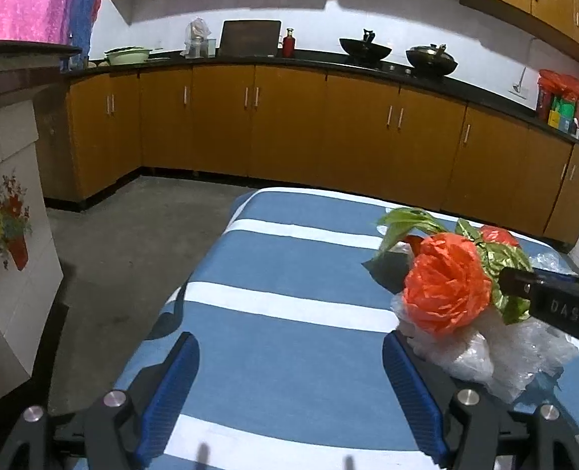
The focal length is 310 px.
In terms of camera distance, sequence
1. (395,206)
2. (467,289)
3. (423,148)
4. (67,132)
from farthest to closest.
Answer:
1. (423,148)
2. (67,132)
3. (395,206)
4. (467,289)

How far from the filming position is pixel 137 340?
2.570 ft

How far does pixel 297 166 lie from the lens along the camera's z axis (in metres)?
1.68

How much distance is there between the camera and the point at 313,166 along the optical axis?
166.6 centimetres

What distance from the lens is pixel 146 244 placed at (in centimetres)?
121.6

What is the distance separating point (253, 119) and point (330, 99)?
425 millimetres

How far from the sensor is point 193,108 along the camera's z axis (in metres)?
1.62

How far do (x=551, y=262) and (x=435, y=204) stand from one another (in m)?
1.46

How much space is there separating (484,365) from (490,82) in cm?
227.5

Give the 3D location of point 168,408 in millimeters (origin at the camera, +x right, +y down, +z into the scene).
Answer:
(-36, 50, 76)

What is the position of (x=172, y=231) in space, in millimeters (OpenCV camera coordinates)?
(-523, -22, 1321)

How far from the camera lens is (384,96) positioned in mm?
1411

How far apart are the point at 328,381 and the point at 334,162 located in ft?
5.05

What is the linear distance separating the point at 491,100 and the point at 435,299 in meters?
2.24

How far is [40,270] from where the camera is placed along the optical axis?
0.61m

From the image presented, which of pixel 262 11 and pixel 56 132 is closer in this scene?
pixel 56 132

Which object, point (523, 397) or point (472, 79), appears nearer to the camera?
point (523, 397)

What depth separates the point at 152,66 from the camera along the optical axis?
60.01 inches

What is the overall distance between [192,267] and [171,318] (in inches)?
36.84

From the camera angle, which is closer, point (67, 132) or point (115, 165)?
point (67, 132)

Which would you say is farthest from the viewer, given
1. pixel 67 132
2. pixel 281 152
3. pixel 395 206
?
pixel 281 152

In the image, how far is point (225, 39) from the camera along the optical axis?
182.8 cm

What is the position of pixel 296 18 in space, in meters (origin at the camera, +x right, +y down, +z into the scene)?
(0.041, -1.488, 1.729)
